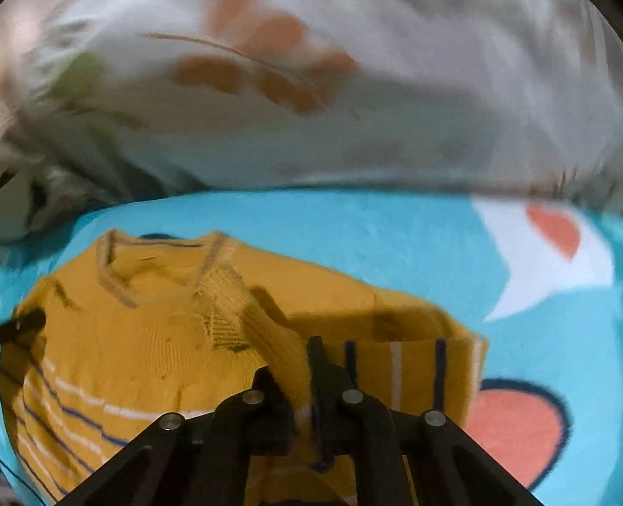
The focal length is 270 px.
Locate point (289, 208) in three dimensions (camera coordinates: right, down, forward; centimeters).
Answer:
(-1.6, -3.3, 19.4)

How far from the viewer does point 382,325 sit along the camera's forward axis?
14.4 cm

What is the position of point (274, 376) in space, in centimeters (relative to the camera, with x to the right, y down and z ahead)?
(-1.2, 4.2, 8.3)

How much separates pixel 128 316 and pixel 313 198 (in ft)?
0.554

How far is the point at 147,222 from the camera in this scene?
0.721 ft

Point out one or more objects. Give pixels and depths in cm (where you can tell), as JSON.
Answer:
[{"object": "blanket", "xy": [540, 244]}, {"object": "sweater", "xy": [127, 344], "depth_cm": 15.8}]

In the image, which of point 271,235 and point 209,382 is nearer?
point 209,382

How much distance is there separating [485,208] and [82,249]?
405 millimetres

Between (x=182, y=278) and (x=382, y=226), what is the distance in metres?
0.143

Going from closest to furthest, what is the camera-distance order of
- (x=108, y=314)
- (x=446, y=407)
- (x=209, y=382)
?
(x=446, y=407), (x=209, y=382), (x=108, y=314)

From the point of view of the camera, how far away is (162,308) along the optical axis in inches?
6.41

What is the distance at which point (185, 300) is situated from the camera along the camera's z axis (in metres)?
0.162

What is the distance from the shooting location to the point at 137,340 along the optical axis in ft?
0.520

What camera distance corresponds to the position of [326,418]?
0.222 feet

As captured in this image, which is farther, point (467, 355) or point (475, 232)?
point (475, 232)

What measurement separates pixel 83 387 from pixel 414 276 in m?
0.268

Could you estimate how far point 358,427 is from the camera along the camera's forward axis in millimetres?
64

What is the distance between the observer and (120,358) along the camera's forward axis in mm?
153
